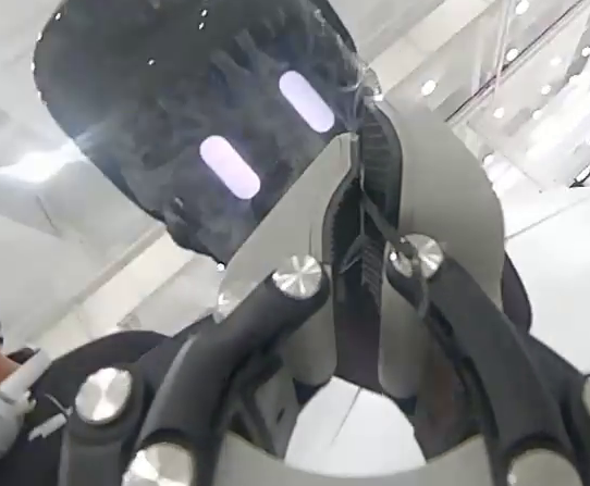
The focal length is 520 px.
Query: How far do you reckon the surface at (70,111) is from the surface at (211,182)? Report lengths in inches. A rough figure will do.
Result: 3 inches
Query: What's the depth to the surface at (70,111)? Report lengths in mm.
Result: 256 millimeters
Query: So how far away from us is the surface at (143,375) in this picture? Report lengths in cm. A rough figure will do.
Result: 8 centimeters
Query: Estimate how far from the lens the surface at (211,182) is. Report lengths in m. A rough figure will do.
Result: 0.27 meters
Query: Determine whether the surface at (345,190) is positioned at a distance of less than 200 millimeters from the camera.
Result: Yep
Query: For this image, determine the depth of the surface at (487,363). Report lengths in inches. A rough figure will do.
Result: 3 inches
